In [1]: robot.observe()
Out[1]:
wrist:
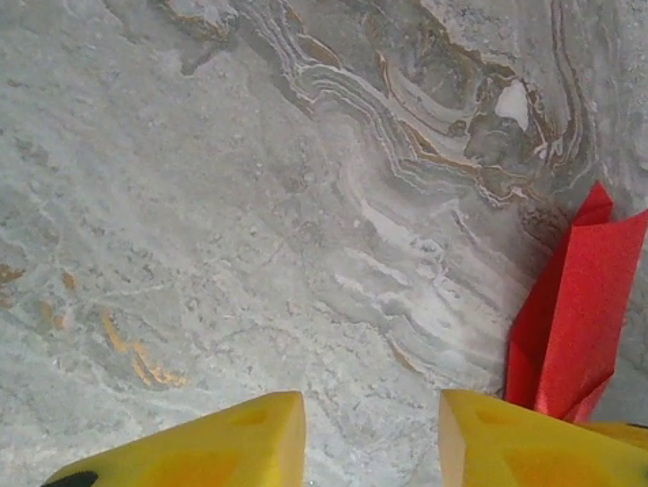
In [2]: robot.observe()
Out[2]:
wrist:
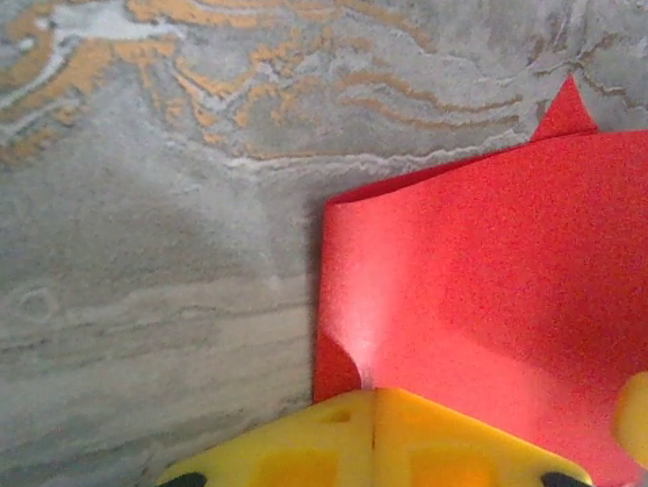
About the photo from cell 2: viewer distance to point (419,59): 74mm
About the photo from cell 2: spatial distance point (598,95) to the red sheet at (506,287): 47mm
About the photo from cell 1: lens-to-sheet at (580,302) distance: 244mm
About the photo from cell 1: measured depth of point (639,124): 265mm
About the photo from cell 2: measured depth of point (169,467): 71mm
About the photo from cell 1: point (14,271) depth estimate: 135mm
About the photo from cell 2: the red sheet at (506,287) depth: 103mm
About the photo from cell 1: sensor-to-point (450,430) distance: 81mm
